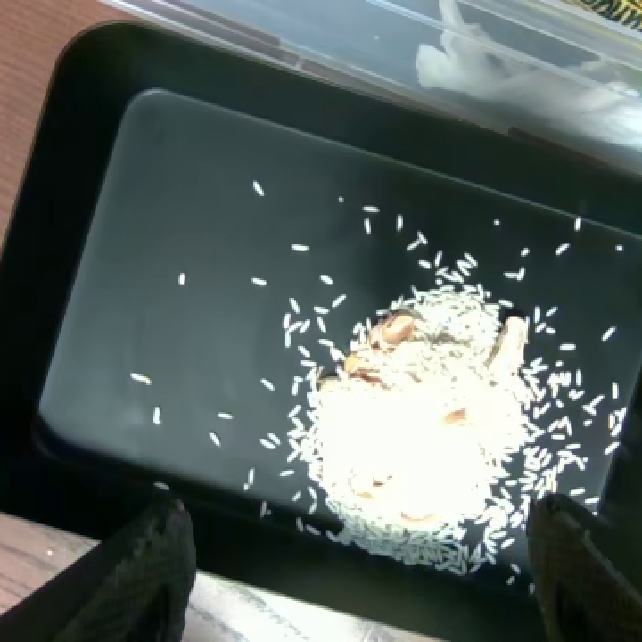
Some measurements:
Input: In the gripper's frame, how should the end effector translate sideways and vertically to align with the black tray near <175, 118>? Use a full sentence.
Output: In the gripper's own frame, pointing the fingers straight at the black tray near <175, 118> calls for a shift of 0.077 m to the left and 0.042 m up.
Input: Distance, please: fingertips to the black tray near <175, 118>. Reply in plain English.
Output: Straight-line range from the fingertips to the black tray near <175, 118>: 0.209 m.
